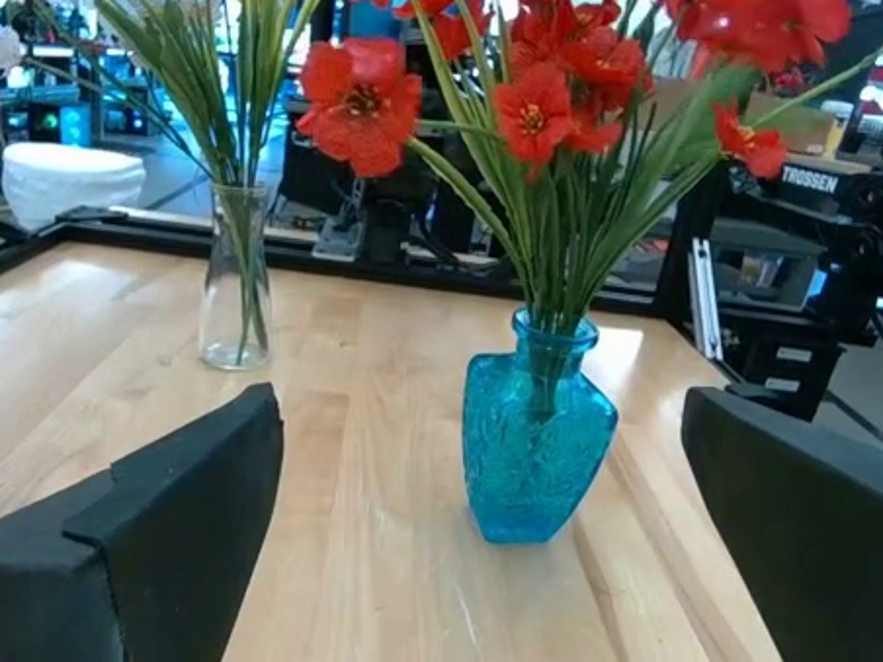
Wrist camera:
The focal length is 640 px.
- For the large red blossom seen at <364, 94>, give the up-or-down offset from the gripper's boresight in the wrist image. Use inches. A rough figure will do. Use signs: + is down.
= -2
- Does aligning the hand with the blue vase seen at <542, 416> involve moving right?
= yes
- What is the depth gap between the gripper fingertips and the large red blossom seen at <364, 94>, along the approach direction only (inches)? A rough figure will do.
= 7
- The large red blossom seen at <364, 94> is on the left or the right of the end effector?
= left
- Along the approach vector, what's the offset from the TCP to the blue vase seen at <542, 416> (inches)? A rough figure will do.
= 7
